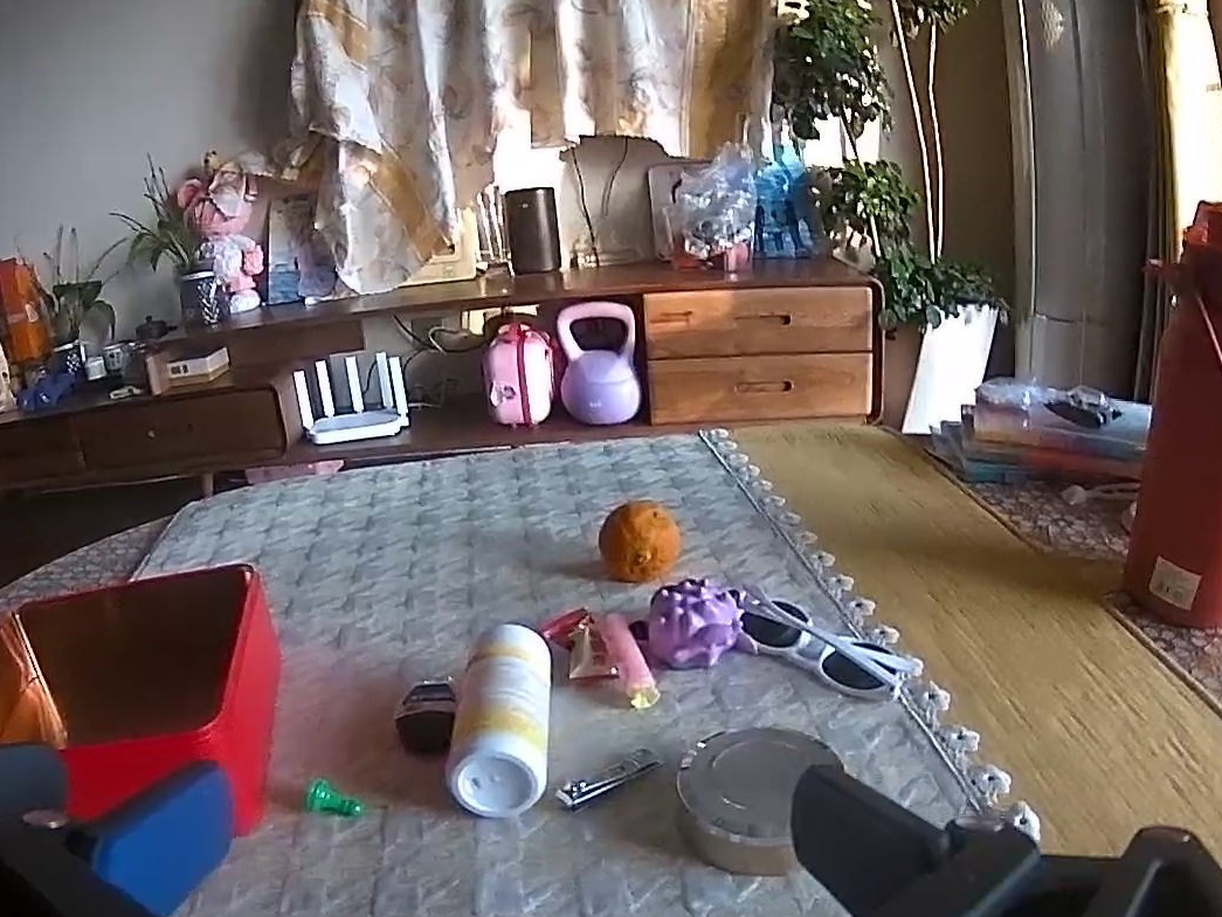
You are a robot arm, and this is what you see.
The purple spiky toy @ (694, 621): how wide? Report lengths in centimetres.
~5.3cm
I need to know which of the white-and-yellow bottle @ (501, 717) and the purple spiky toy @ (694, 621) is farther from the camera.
the purple spiky toy
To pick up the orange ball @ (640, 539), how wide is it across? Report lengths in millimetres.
~55mm
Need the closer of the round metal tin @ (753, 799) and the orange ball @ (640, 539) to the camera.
the round metal tin
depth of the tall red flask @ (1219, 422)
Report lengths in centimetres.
~39.1cm
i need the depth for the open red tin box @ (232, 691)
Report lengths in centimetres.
~40.4cm
